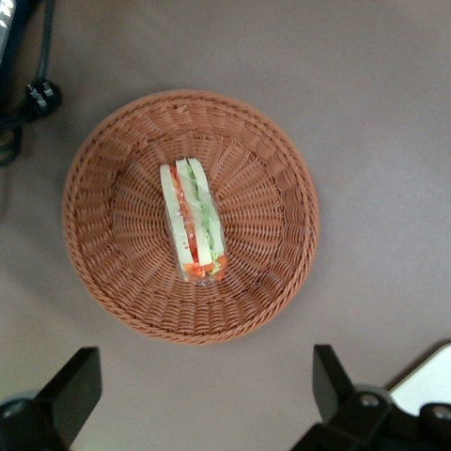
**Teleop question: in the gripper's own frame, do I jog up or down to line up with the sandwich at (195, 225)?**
In the gripper frame, pointing straight at the sandwich at (195, 225) requires the gripper to move up.

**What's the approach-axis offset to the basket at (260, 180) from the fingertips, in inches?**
The approach depth from the fingertips to the basket at (260, 180) is about 11.4 inches.

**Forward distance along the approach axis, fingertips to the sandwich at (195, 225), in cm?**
The axial distance from the jaws to the sandwich at (195, 225) is 20.9 centimetres.

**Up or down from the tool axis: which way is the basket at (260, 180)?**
For pointing at the basket at (260, 180), the required vertical shift in the end effector's frame is up.

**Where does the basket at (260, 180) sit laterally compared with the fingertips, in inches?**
To be in line with the basket at (260, 180), the fingertips should slide 0.9 inches right.

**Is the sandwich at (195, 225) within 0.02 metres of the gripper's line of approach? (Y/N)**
N

